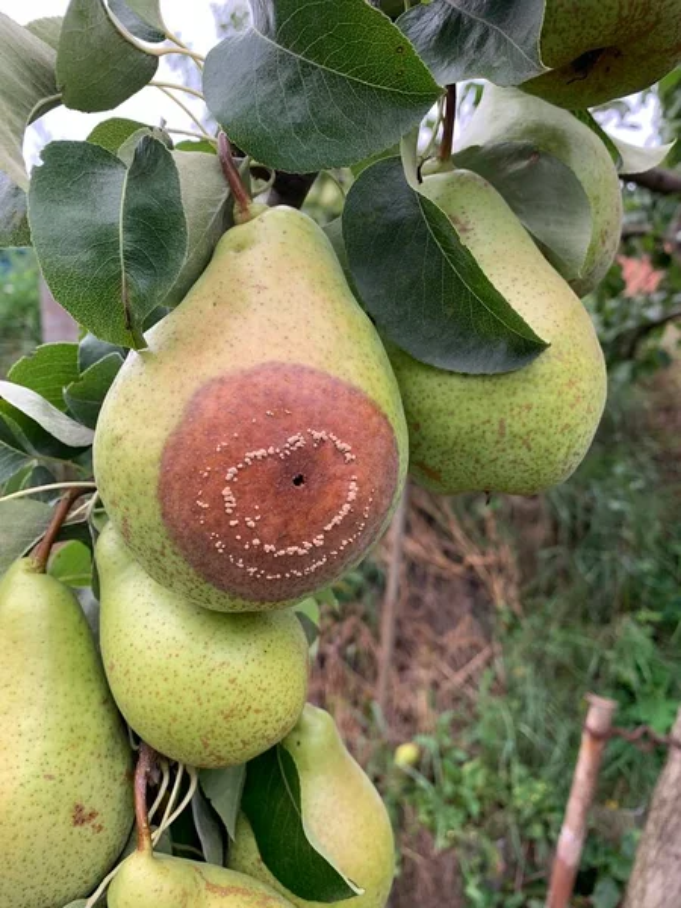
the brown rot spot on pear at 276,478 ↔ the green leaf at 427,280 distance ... 77 millimetres
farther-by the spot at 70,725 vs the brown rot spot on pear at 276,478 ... 56 millimetres
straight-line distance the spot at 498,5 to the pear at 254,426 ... 125 millimetres
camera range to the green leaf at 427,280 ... 367 millimetres
